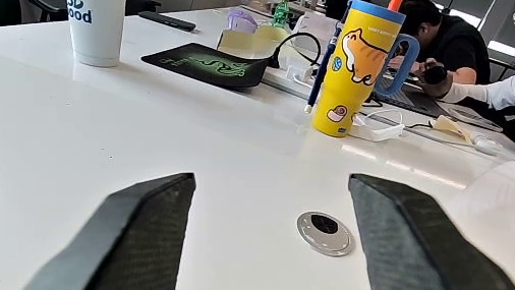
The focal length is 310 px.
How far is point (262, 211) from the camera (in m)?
0.305
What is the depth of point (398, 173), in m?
0.476
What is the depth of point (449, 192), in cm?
46.7
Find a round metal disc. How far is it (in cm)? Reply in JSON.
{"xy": [324, 233], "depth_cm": 29.7}
